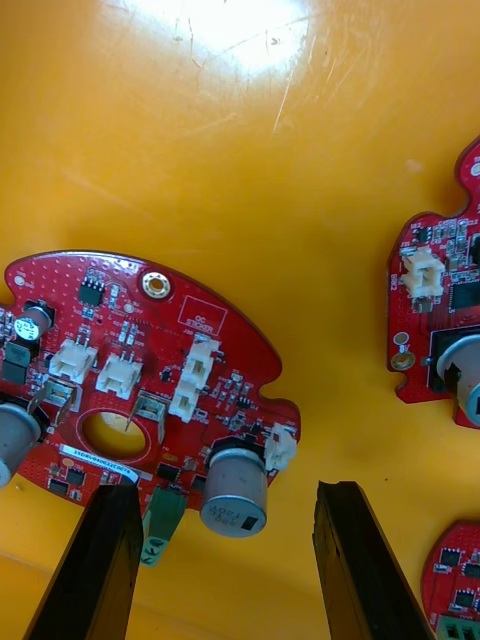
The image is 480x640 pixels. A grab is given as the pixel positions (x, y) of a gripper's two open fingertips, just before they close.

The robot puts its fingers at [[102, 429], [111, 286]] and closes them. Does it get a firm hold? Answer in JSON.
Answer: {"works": true}

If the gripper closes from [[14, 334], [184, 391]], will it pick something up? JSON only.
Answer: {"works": false, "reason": "blocked"}

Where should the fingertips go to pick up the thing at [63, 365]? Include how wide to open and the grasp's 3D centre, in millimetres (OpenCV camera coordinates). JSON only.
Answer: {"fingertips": [[93, 406], [108, 315]], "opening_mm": 29, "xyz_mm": [-31, 13, 93]}

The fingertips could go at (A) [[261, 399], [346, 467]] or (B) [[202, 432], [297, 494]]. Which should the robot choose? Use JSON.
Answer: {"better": "B", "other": "slips"}

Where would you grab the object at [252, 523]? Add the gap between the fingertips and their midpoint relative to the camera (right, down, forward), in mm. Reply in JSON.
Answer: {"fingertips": [[204, 437], [284, 498]], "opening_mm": 31, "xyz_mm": [4, 42, 103]}

